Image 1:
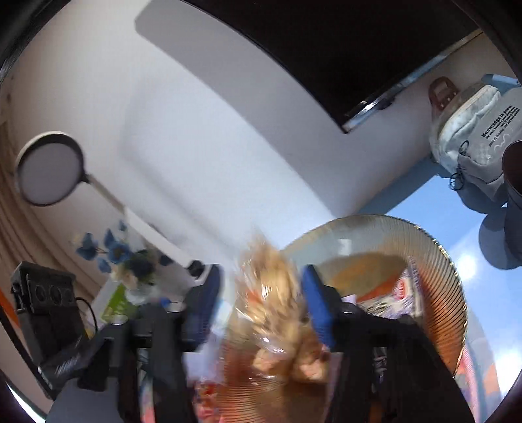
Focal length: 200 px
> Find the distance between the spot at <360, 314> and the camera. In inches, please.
2.7 in
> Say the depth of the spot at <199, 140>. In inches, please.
12.1 in
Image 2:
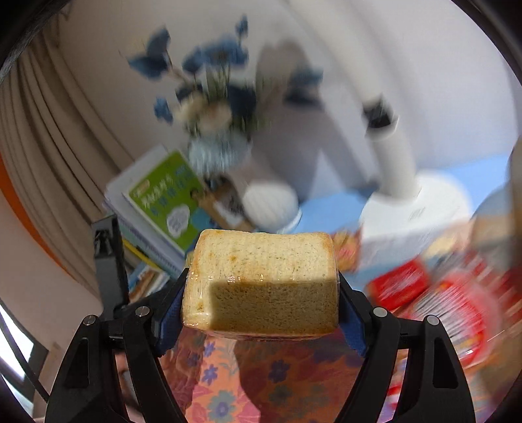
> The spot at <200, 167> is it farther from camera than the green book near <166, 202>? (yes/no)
no
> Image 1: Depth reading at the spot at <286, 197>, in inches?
13.7 in
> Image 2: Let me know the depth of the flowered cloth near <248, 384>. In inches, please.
6.3 in
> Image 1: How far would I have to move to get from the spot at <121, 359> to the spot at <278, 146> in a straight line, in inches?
12.2 in
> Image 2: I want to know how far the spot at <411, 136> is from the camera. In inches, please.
8.6 in
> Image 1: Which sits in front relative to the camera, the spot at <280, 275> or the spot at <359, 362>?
the spot at <359, 362>
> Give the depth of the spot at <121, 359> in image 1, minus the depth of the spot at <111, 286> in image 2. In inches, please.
-3.2 in
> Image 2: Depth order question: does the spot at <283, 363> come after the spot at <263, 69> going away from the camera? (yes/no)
no
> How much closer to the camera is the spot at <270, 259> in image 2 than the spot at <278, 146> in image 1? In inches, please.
8.2 in
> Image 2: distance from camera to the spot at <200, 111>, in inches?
10.2 in
